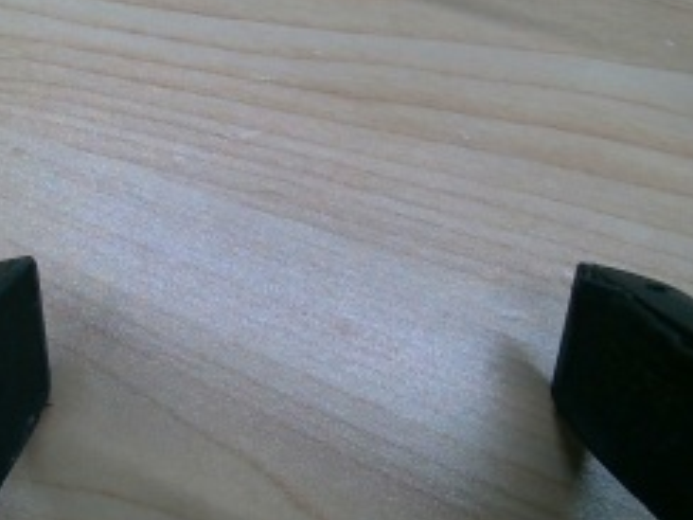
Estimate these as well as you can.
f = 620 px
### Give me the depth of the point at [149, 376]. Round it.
0.10 metres.

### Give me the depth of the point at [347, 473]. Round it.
0.10 metres.

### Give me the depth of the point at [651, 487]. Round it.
0.08 metres.

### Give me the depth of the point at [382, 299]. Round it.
0.11 metres.

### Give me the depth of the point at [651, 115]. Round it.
0.14 metres.

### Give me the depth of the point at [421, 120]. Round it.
0.13 metres.

